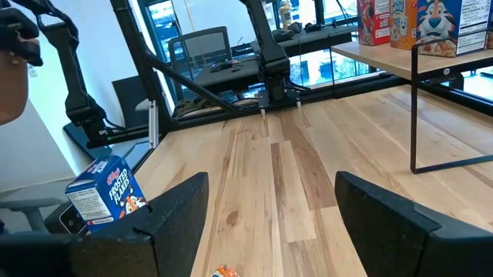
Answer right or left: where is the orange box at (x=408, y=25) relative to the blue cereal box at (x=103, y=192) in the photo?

Right

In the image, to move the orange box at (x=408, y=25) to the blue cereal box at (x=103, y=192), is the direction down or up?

Down

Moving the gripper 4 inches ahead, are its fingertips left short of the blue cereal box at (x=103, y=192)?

Yes

